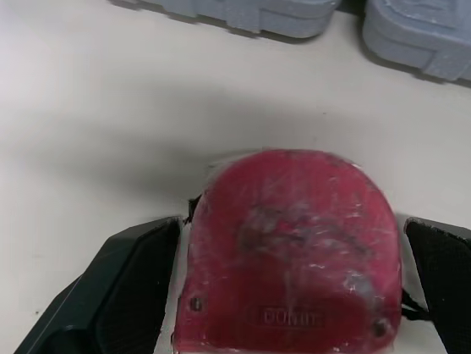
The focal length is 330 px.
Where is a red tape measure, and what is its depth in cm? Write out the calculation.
Position in the image: (292, 255)
Edge pixels: (189, 249), (400, 256)
Apparent span = √((400 - 189)² + (256 - 249)²) = 211 px
True span ≈ 5.3 cm
Distance = focal length × true span / apparent span = 330 × 5.3 / 211 = 8.3 cm
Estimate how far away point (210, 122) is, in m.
0.116
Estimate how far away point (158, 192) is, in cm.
10.7
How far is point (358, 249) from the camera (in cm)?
8.1
